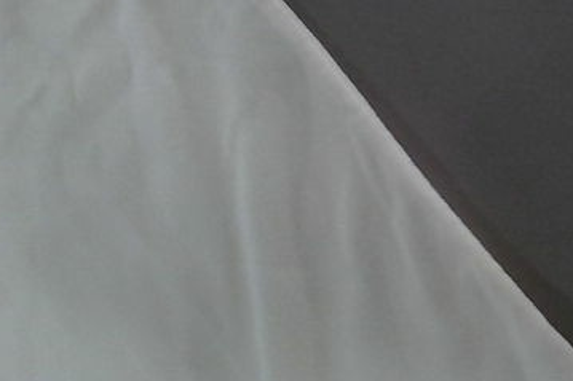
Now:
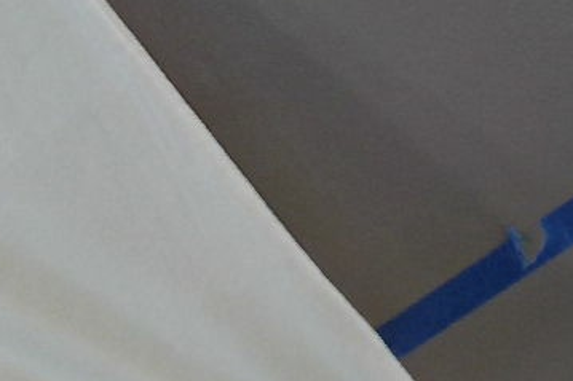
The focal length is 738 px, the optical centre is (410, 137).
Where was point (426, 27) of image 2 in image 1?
out of view
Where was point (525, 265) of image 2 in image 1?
out of view
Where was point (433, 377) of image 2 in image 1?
out of view
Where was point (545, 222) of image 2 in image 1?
out of view
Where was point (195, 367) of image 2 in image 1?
out of view
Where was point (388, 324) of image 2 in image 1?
out of view
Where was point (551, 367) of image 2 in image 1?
out of view
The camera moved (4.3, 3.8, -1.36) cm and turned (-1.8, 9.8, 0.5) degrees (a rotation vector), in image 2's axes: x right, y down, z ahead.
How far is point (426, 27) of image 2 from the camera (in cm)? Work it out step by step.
Match in image 1: out of view, so can't triangulate
Estimated depth ≈ 19.4 cm
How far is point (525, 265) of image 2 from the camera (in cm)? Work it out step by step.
Match in image 1: out of view, so can't triangulate
Estimated depth ≈ 19.2 cm
